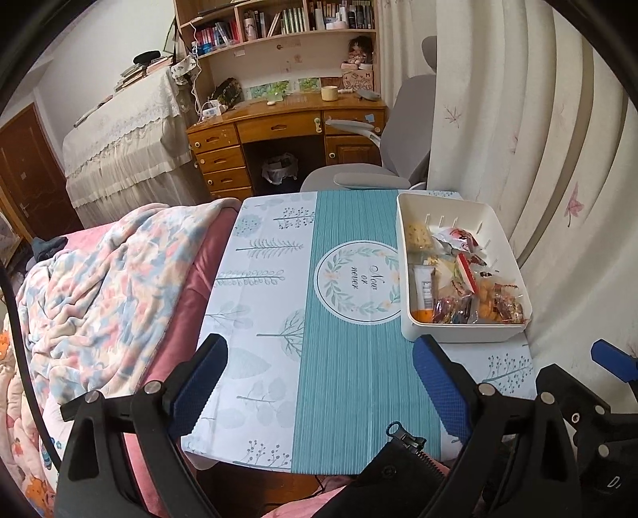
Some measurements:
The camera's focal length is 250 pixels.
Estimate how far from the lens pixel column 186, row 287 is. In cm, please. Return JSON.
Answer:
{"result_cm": 68.6}
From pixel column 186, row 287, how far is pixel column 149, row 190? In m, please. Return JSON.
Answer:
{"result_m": 1.193}
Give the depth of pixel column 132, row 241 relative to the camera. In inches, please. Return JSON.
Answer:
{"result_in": 32.6}
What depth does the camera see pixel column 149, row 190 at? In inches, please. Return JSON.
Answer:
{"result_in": 53.7}
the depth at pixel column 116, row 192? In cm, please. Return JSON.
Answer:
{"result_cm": 132.7}
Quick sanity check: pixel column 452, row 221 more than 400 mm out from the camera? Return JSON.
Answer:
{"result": true}
